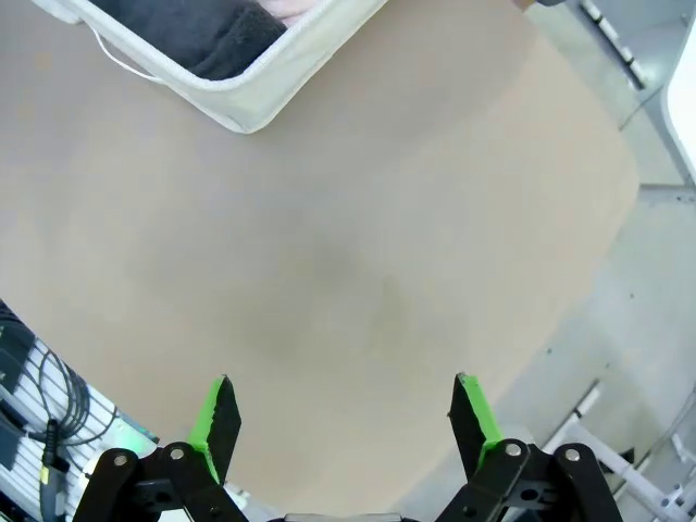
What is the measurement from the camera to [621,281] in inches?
58.69

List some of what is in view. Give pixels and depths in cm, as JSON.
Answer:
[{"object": "dark grey roll", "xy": [207, 27], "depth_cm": 22.8}]

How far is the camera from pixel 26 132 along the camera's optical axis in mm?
281

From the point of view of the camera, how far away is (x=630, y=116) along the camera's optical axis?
1.36m

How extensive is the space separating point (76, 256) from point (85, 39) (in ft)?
0.70

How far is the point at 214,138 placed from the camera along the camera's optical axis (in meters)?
0.32

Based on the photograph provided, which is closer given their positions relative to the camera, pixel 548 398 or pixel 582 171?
pixel 582 171

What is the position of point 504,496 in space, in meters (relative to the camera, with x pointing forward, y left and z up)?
(0.076, -0.035, -0.052)

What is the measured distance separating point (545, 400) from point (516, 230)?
147.0cm

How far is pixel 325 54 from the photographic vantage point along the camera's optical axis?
0.30 m

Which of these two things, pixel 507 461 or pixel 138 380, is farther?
pixel 138 380

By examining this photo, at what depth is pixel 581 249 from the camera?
393mm

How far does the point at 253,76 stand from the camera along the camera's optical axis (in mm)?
193

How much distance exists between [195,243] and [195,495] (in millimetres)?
280

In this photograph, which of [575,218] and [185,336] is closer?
[185,336]

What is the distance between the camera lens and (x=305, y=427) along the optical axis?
0.38 meters

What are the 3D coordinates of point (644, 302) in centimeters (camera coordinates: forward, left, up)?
(154.1, -142.9, -16.2)

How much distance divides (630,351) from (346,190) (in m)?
1.91
